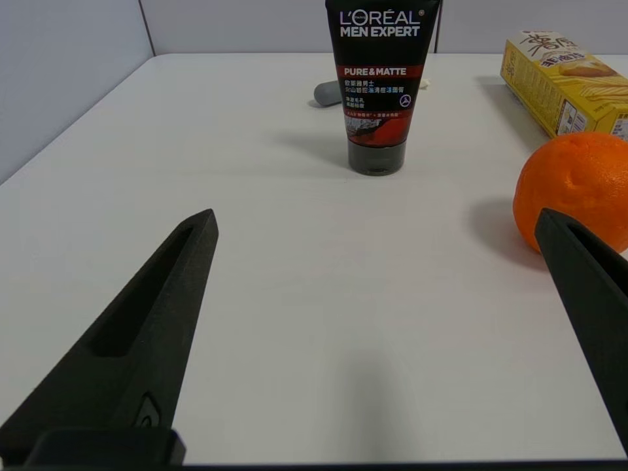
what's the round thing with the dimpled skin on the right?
an orange
Report the depth value at the spot at (60,139).
43.2 cm
Of the spot at (157,137) and the black tube at (379,86), which one is farther from the camera?
the spot at (157,137)
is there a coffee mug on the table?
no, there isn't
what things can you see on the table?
a l'oréal men expert tube, an orange, a yellow box, and a grey-handled object partly hidden behind the tube.
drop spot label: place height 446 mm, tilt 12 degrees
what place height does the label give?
446 mm
How far from the camera would you say the spot at (376,219) is?
30.3 cm
